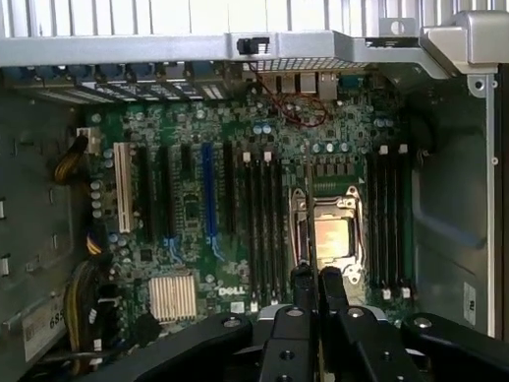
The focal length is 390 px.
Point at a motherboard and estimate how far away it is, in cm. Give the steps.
Location: (203, 186)
Endpoints: (91, 218), (409, 195)
Span in pixels = √((409 − 91)² + (218 − 195)²) = 319 px
True span ≈ 31.9 cm
Depth = focal length × true span / span in pixels = 390 × 31.9 / 319 = 39.0 cm
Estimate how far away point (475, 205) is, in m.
0.28
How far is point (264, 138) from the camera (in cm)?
38.6
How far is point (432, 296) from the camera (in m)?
0.36
